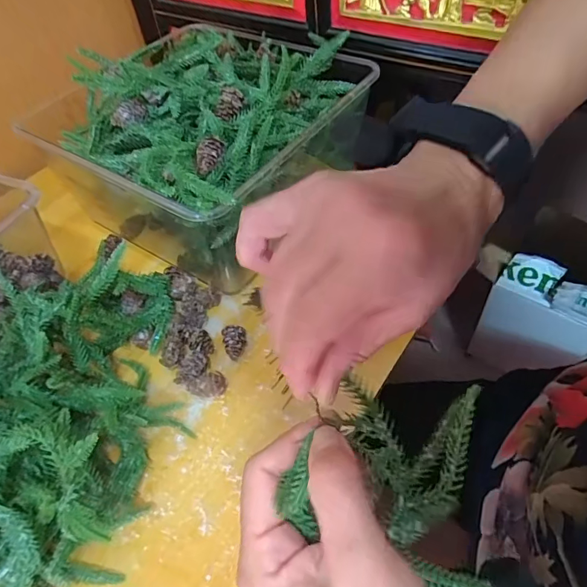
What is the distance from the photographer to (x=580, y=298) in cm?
71.0

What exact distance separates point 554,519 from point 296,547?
0.630 feet

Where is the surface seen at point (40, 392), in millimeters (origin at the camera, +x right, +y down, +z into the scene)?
(-207, 81, 365)

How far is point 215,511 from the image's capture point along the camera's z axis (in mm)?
353

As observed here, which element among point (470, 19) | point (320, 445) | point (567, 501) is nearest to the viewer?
point (320, 445)

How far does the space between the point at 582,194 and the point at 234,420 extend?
1.298 meters

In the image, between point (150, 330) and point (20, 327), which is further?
point (150, 330)

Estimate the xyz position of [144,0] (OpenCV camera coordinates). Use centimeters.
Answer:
(-21.7, -42.4, 64.5)

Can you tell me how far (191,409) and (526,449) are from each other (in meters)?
0.282

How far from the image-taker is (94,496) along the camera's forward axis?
13.19 inches

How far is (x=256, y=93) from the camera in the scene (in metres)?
0.427

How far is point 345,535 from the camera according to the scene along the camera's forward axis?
0.541ft

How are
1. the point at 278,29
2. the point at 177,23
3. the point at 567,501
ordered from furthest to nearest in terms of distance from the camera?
the point at 177,23 > the point at 278,29 > the point at 567,501

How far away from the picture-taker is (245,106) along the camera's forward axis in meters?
0.422

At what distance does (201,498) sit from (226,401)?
8.5 cm

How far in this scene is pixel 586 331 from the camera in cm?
74.2

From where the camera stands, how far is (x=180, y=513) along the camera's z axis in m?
0.354

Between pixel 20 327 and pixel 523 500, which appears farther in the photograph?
pixel 20 327

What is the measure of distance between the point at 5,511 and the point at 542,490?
0.357 metres

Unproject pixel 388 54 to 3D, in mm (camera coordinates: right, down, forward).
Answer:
(107, -270, 502)

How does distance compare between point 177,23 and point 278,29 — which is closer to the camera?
point 278,29

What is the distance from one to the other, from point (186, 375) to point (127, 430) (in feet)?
0.223

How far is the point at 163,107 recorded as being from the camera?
1.430ft
